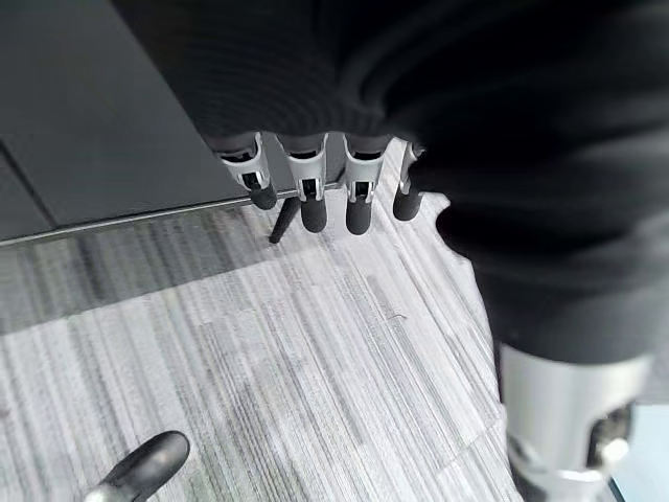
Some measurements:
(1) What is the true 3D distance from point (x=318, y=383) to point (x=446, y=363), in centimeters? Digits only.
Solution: 31.6
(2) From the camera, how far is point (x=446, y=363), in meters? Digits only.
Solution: 0.750
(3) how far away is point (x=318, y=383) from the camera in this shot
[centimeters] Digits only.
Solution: 61.2
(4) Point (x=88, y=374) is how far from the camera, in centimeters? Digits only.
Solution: 48.8
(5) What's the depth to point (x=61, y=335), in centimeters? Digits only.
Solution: 49.4
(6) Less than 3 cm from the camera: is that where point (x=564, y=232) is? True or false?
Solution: false
